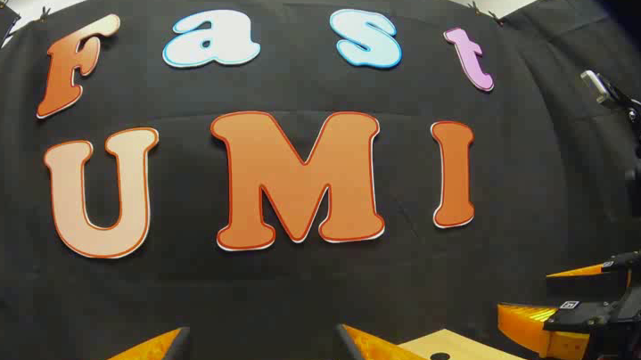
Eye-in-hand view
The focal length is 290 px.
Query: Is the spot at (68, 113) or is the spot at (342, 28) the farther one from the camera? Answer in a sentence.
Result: The more distant is the spot at (342, 28).
